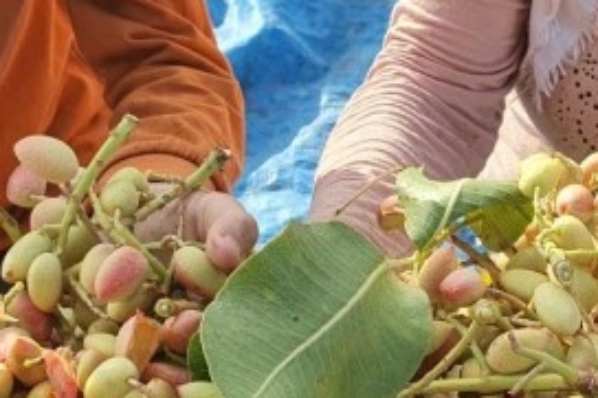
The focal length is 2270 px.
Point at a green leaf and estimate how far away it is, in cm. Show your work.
Pixel: (313, 333)
Edges: (218, 385), (403, 282)
Apparent span = √((403 - 218)² + (385 - 282)²) = 212 px
Physical span ≈ 7.3 cm
Distance from the camera = focal length × physical span / apparent span = 2270 × 7.3 / 212 = 78.2 cm
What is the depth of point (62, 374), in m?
0.79
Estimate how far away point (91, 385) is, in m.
0.79
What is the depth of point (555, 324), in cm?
78.4
